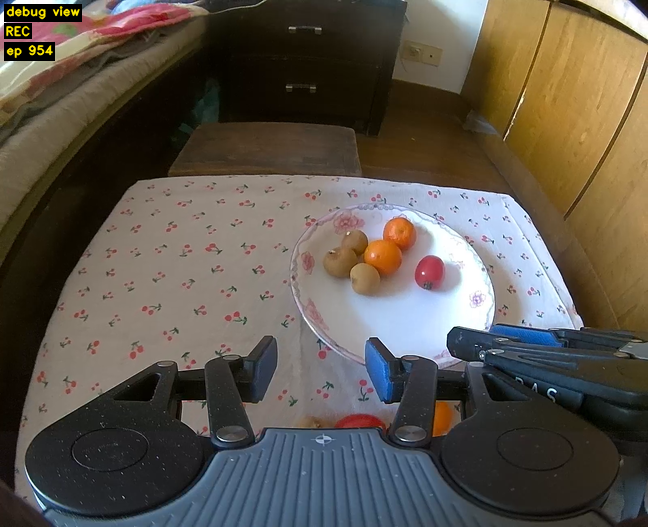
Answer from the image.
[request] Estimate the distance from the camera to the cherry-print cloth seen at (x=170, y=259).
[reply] Looks like 28.3 cm.
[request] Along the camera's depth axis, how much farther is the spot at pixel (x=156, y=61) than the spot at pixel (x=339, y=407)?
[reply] Just about 19.7 cm.
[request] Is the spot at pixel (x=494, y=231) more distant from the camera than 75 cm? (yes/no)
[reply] no
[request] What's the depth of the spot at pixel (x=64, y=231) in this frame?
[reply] Roughly 26.3 cm.
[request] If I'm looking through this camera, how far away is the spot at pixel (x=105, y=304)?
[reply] Around 23.8 cm.
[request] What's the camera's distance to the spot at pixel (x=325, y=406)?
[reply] It's roughly 21.3 cm from the lens.
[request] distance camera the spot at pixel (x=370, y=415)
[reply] Somewhere near 21.1 cm.
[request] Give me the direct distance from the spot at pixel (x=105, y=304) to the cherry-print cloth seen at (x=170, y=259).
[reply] approx 8.3 cm
